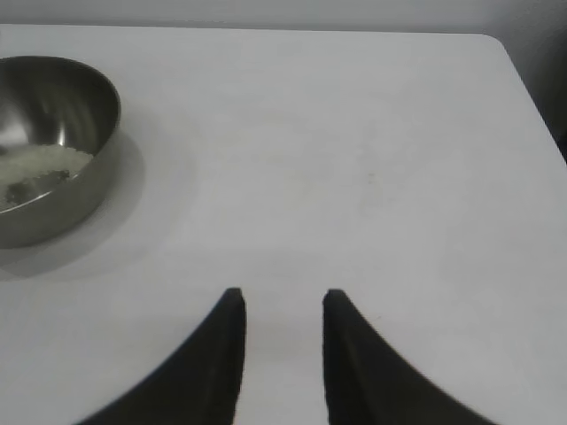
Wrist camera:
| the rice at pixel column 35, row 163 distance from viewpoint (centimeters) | 42.2 |
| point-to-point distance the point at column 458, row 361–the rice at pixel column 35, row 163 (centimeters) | 39.4 |
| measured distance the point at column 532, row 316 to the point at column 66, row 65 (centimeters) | 43.7 |
